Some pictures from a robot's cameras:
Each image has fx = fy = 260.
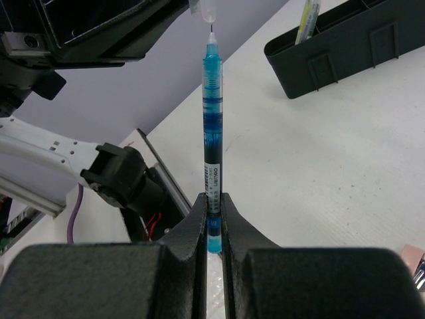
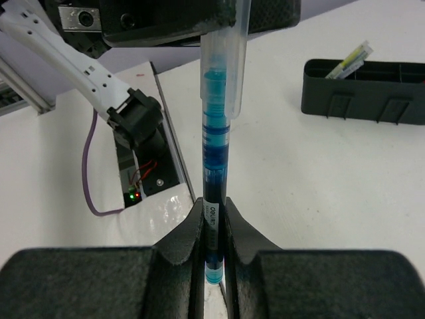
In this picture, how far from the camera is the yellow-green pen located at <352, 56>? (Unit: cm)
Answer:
About 44.4 cm
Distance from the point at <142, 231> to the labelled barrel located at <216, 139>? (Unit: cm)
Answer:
About 41.6 cm
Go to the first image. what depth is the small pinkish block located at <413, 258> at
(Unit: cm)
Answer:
About 24.3 cm
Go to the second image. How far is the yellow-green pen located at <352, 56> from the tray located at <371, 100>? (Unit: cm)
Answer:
About 8.4 cm
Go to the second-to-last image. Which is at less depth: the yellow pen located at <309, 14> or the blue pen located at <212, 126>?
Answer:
The blue pen
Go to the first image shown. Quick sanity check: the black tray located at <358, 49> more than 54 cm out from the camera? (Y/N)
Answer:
N
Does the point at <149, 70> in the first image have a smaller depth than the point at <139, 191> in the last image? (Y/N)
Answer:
N
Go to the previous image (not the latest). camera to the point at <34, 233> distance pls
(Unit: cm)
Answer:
About 69.5 cm
